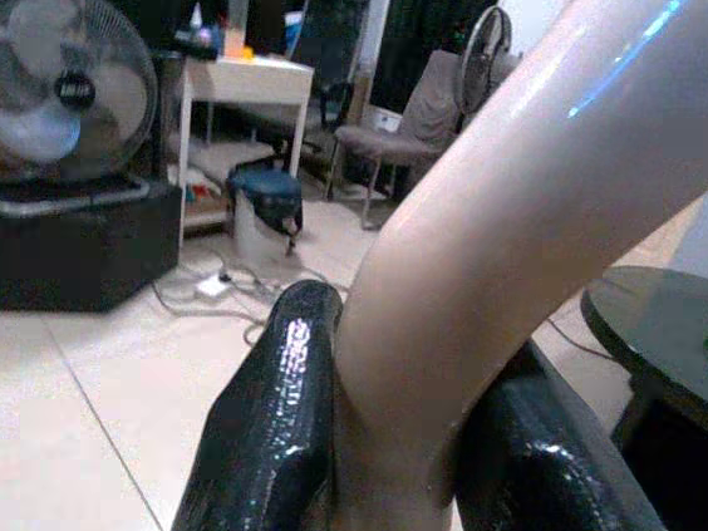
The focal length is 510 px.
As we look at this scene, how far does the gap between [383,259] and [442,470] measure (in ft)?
0.10

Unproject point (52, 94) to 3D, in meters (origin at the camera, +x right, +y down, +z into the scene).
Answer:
(-0.667, -0.377, 1.096)

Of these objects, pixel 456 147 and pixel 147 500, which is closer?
pixel 456 147

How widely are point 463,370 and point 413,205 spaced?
21mm

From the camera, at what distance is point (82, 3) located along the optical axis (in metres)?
1.09

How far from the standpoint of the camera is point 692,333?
1027 mm

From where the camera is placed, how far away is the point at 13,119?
1.07 m

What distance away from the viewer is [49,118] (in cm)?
110.7

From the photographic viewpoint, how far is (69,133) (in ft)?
3.75

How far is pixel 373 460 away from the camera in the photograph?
0.07m

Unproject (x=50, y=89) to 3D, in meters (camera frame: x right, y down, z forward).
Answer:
(-0.667, -0.386, 1.090)

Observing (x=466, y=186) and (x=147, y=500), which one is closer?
(x=466, y=186)

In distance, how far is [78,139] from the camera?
3.816ft

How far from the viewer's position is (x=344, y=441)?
7.1 centimetres

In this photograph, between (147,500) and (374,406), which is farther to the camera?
(147,500)

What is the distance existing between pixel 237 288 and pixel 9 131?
2.335 feet

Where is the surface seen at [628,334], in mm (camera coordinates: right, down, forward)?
(509, 128, 965)

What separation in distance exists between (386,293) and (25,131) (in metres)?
1.29

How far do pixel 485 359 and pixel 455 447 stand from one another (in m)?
0.01

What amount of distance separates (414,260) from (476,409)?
0.85 inches

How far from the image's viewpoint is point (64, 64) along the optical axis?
3.585ft
